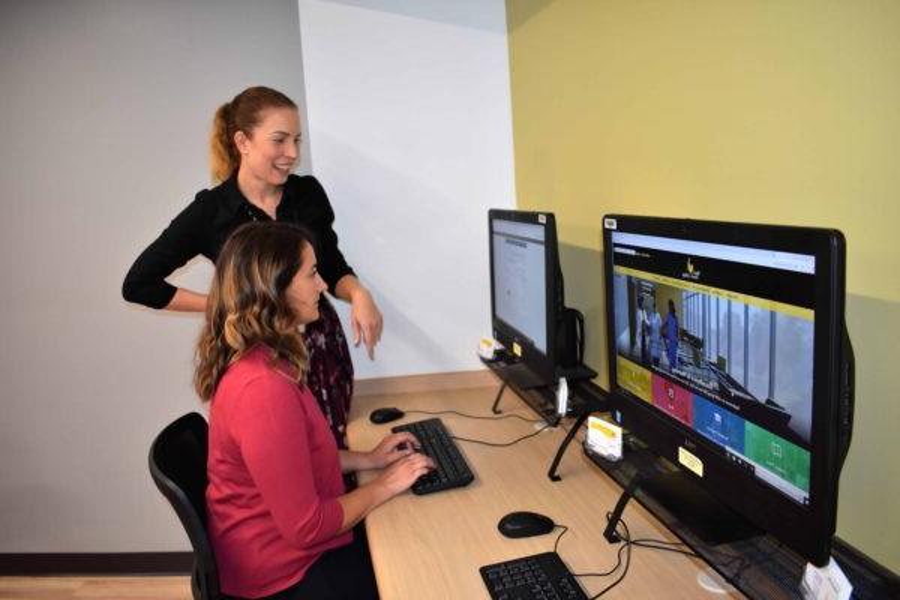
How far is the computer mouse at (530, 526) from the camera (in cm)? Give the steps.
Opposite edges: (497, 527), (554, 521)
True size ≈ 10.3 cm
Apparent size = √((554 - 497)² + (527 - 521)²) = 57 px
Focal length ≈ 690 px
Depth = focal length · true size / apparent size = 690 · 10.3 / 57 = 124.7 cm
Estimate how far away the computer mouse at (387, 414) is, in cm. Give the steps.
Opposite edges: (369, 418), (404, 412)
True size ≈ 10.5 cm
Apparent size = √((404 - 369)² + (418 - 412)²) = 36 px
Depth = focal length · true size / apparent size = 690 · 10.5 / 36 = 201.2 cm
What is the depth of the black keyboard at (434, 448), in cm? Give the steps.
Opposite edges: (421, 420), (444, 491)
True size ≈ 17.3 cm
Apparent size = √((444 - 421)² + (491 - 420)²) = 75 px
Depth = focal length · true size / apparent size = 690 · 17.3 / 75 = 159.2 cm
